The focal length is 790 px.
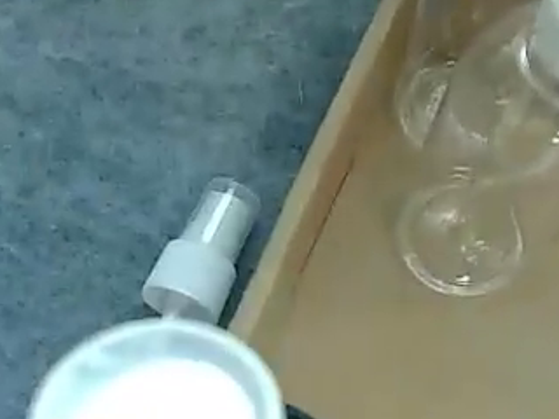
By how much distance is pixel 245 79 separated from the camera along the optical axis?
0.855ft

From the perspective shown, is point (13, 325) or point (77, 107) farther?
point (77, 107)

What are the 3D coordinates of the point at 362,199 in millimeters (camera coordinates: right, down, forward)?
(25, -3, 242)

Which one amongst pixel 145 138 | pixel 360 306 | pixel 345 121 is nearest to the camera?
pixel 345 121

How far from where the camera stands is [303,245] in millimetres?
216

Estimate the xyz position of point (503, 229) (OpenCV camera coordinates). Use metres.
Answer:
(0.067, 0.006, 0.238)

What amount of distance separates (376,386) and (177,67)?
12.2 cm

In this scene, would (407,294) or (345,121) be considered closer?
(345,121)

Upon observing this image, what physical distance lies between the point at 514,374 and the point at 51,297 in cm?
13.5

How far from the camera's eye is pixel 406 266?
23.4cm

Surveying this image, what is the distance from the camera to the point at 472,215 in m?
0.24

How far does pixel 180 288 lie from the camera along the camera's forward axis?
0.688ft

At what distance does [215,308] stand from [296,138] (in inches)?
2.69

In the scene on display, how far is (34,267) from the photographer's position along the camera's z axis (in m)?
0.23

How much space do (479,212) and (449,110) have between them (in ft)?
0.21

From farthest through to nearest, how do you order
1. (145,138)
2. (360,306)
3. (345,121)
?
1. (145,138)
2. (360,306)
3. (345,121)

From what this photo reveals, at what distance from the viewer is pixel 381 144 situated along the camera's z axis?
248 millimetres

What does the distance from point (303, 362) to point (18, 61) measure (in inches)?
5.43

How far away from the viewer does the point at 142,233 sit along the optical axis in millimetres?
239

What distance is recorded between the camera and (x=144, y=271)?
9.20 inches

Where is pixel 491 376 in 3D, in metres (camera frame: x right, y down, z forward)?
(0.059, 0.047, 0.221)

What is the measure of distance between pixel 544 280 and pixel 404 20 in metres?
0.09

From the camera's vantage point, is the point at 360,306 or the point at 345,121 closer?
the point at 345,121
